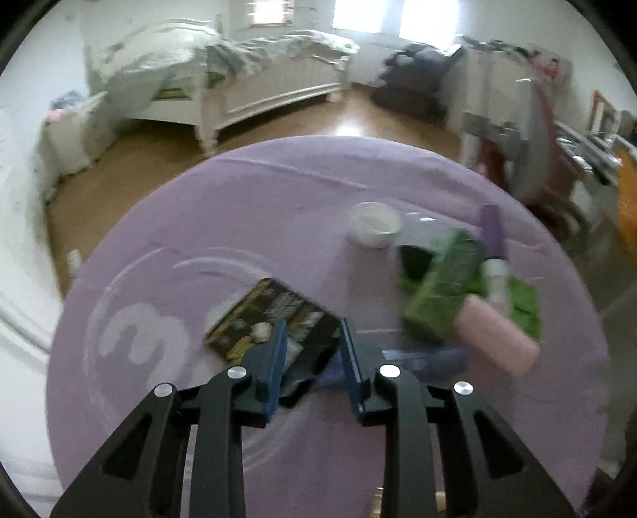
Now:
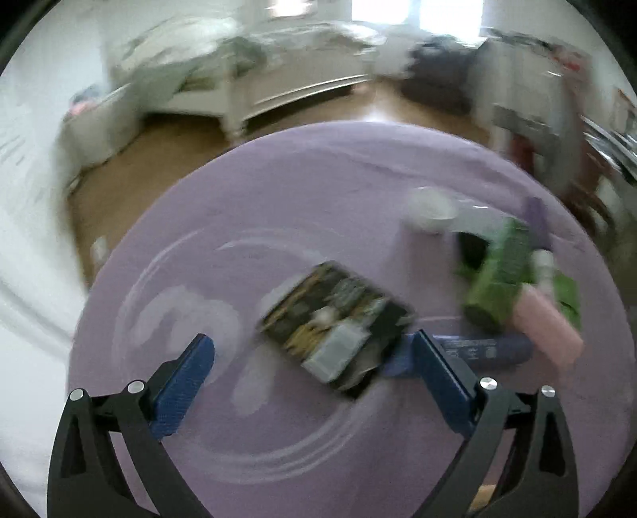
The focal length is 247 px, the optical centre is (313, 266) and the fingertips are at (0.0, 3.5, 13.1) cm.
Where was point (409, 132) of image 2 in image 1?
[366, 145]
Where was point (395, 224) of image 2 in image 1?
[340, 239]
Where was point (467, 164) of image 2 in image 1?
[424, 175]
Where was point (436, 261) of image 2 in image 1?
[379, 275]
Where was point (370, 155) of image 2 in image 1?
[322, 171]
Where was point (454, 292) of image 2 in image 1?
[395, 305]
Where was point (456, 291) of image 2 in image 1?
[396, 304]
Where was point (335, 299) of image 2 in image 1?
[274, 313]
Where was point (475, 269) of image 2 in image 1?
[416, 282]
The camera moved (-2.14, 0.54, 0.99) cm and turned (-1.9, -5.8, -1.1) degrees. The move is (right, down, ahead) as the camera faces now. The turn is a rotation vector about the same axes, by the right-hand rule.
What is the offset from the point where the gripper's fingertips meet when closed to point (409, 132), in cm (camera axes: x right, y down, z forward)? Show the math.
Same point in image 1: (366, 145)
Lens distortion: too large to triangulate
Estimated depth: about 25.5 cm
Right of the camera: about 11.9 cm
Down from the camera: about -16.5 cm
Offset = (right, down, depth) - fingertips = (11.9, -16.5, 25.5) - (0.0, 3.5, 13.1) = (11.9, -20.0, 12.4) cm
Is that point where the fingertips would close? no
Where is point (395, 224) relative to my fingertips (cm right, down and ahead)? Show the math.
Same point in image 1: (340, 239)
Lens distortion: too large to triangulate
Estimated depth: about 17.4 cm
Right of the camera: about 6.1 cm
Down from the camera: about -3.1 cm
Offset = (right, down, depth) - fingertips = (6.1, -3.1, 17.4) - (0.0, 3.5, 13.1) = (6.1, -6.6, 4.3) cm
Is that point where the fingertips would close? no
